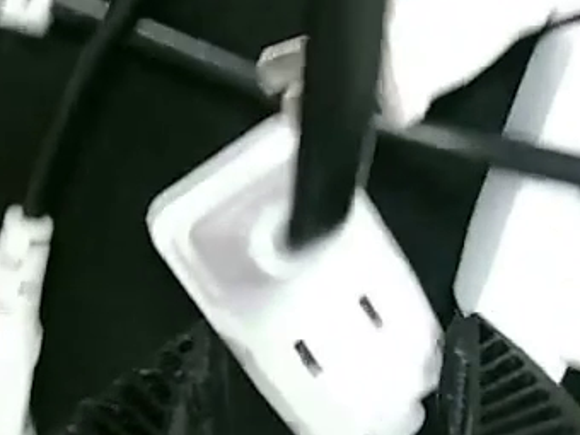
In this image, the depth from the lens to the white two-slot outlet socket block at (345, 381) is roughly 0.12 metres.
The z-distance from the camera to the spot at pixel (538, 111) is 0.12 metres.
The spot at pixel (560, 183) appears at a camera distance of 0.12 metres.
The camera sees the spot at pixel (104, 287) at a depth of 0.14 metres.
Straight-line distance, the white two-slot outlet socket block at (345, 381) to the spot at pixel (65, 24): 0.07 metres.
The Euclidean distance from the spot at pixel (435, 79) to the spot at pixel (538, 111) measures 0.02 metres.
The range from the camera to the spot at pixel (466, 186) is 0.13 metres.
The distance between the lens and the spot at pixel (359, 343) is 0.12 metres.
